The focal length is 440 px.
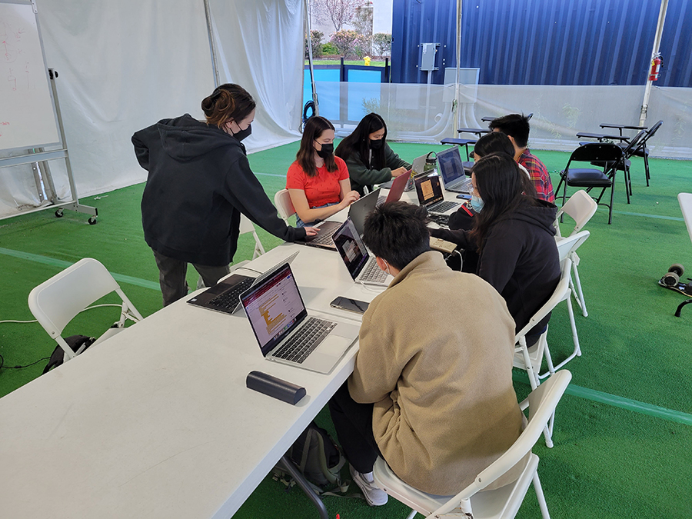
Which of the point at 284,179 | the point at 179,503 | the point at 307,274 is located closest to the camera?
the point at 179,503

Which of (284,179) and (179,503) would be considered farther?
(284,179)

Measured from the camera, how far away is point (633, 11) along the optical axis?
778cm

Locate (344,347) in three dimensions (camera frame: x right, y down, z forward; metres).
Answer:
(-0.01, 0.28, 1.43)

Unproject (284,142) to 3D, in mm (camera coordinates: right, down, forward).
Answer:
(-1296, -2447, 9227)

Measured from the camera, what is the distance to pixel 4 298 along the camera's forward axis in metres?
3.06

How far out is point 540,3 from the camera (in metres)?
8.16

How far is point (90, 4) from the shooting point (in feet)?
16.9

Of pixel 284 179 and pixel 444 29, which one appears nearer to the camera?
pixel 284 179

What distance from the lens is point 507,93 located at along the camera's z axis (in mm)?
8289

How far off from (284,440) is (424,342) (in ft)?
1.39

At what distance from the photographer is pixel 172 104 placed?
6.53 metres

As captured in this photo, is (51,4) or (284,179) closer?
(51,4)

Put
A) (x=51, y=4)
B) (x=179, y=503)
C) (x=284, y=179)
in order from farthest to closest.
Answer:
(x=284, y=179), (x=51, y=4), (x=179, y=503)

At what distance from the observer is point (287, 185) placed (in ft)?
9.27

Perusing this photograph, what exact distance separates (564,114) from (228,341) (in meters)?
8.38

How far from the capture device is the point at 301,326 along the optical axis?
1.56 meters

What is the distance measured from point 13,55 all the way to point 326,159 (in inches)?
126

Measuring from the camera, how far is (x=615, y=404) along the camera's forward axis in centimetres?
213

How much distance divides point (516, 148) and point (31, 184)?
5.10m

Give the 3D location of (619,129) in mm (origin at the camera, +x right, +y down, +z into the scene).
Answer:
(4433, -2108, 7148)

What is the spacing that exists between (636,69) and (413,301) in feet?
30.3

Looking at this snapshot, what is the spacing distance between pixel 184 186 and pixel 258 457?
1.30 metres
